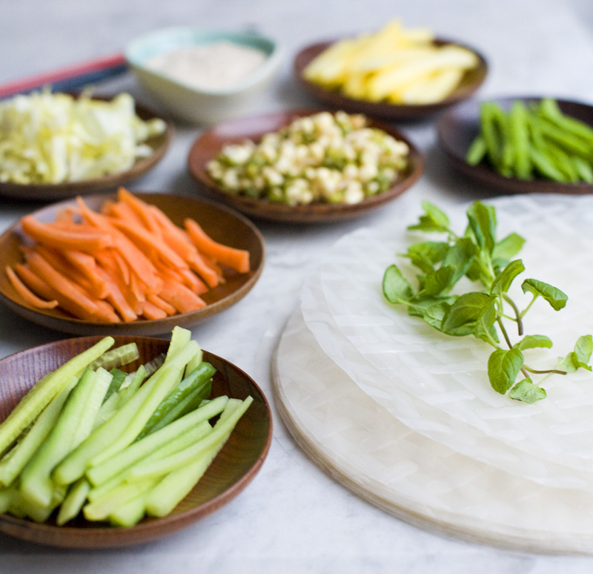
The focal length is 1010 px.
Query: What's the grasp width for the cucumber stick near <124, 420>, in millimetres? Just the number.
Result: 11
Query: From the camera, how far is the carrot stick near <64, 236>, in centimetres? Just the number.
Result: 45
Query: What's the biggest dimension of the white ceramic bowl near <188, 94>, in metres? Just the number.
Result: 0.09
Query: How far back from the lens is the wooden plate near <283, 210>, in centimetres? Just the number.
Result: 51
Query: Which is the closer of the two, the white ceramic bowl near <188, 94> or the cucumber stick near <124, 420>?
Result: cucumber stick
